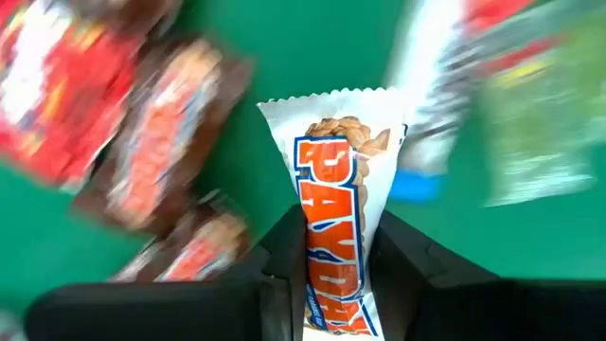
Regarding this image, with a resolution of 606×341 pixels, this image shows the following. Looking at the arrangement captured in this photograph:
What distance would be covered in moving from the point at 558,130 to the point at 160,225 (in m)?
0.171

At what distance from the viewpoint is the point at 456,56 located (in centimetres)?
11.5

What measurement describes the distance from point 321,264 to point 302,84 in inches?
2.94

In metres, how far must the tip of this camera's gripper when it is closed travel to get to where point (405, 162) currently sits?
0.044

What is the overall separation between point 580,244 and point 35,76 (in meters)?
0.247

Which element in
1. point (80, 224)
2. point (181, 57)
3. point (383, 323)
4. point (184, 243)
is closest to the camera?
point (383, 323)

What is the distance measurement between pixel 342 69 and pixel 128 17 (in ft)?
0.264

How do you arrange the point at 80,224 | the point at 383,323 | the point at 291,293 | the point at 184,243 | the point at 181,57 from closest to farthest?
the point at 291,293, the point at 383,323, the point at 181,57, the point at 184,243, the point at 80,224

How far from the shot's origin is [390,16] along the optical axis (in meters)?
0.118

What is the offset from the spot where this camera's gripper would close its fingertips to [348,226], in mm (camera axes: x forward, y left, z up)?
(-27, -2, 3)

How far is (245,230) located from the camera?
132 millimetres

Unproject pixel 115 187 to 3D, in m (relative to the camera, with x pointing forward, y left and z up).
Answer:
(0.118, 0.072, -0.007)

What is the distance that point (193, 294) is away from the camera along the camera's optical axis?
0.113ft

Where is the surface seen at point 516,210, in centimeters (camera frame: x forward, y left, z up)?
(13.7, -9.7, -1.8)

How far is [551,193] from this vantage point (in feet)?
0.439

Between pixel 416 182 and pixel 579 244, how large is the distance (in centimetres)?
8.5

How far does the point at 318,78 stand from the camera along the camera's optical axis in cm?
12.6

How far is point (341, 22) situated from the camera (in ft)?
0.392

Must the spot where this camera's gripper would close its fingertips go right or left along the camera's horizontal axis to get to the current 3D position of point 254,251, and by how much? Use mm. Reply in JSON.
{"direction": "left", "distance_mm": 21}

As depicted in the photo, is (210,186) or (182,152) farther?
(210,186)

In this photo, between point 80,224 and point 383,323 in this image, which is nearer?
point 383,323

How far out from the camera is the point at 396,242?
0.075 metres

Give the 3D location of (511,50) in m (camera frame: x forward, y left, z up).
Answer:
(0.117, -0.081, 0.046)

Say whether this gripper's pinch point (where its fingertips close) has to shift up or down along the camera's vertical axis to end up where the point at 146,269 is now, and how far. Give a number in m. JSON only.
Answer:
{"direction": "down", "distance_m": 0.027}

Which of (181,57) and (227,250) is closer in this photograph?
(181,57)

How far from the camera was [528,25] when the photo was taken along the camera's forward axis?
0.377 ft
